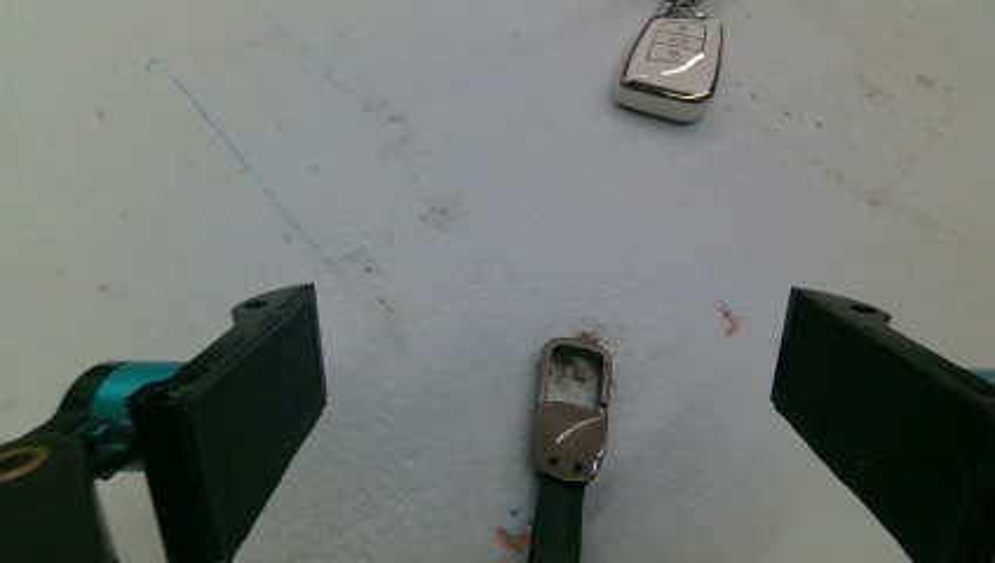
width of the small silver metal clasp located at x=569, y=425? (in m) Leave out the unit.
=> 0.019
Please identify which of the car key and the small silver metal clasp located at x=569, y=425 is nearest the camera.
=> small silver metal clasp
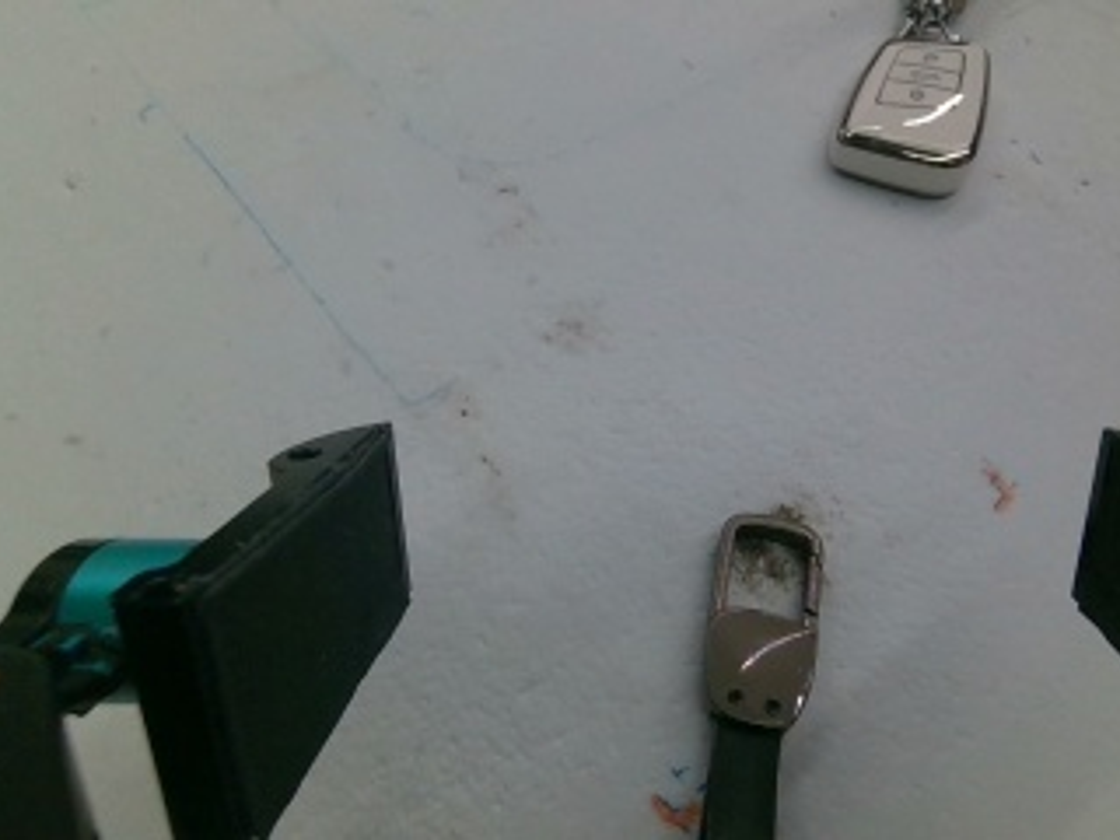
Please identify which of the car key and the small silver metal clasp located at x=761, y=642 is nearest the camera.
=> small silver metal clasp
